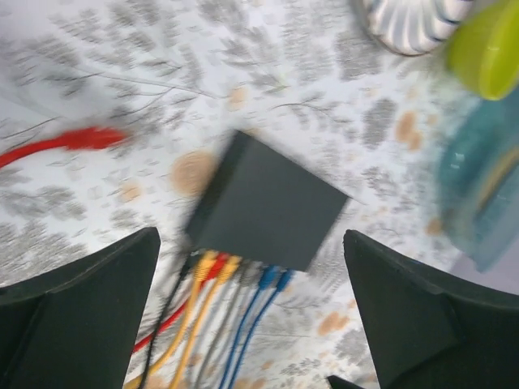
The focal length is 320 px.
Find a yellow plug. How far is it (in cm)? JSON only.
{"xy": [231, 265], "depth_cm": 29.8}
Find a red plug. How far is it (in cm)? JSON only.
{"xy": [94, 138], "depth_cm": 19.3}
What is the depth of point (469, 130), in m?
0.49
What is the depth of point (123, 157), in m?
0.22
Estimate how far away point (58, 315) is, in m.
0.07
